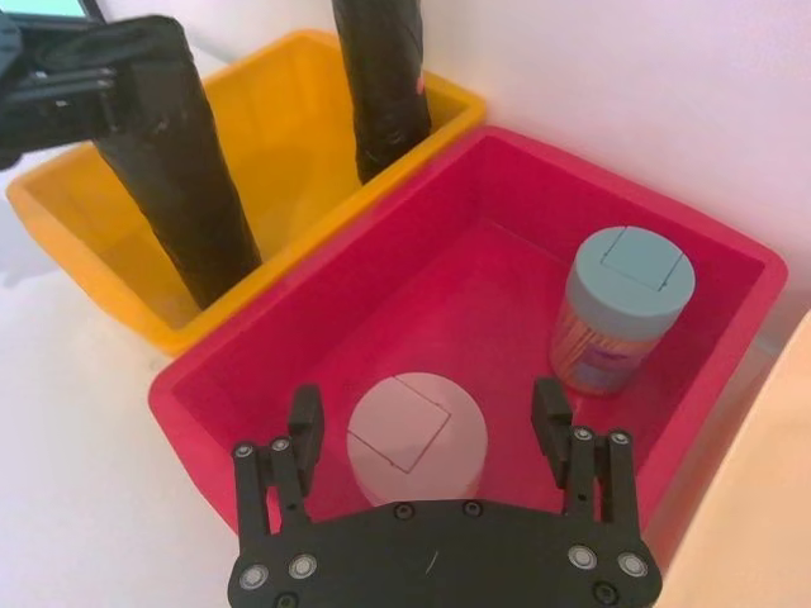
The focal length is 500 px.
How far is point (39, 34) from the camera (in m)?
0.185
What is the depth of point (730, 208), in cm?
25.9
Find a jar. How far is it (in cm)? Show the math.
Position in the image: (417, 446)
Opposite edges: (348, 442), (487, 431)
Size in pixels = √((487 − 348)² + (442 − 431)²) = 139 px
Actual size ≈ 4.9 cm
Distance from the camera = focal length × actual size ÷ size in pixels = 500 × 4.9 ÷ 139 = 17.6 cm
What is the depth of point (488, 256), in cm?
32.5
